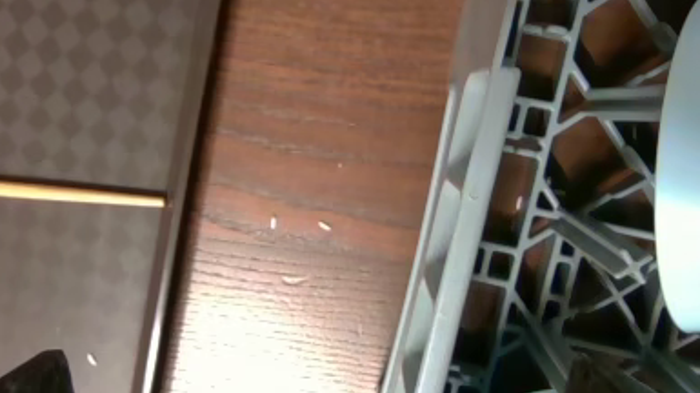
Checking: how far is the surface at 377,322 from my camera right now? In centimetres, please. 30.1
The surface at 268,113 further away than the surface at 690,106? yes
Estimate the distance from the camera to the surface at 331,139. In centimetres, please. 29.0
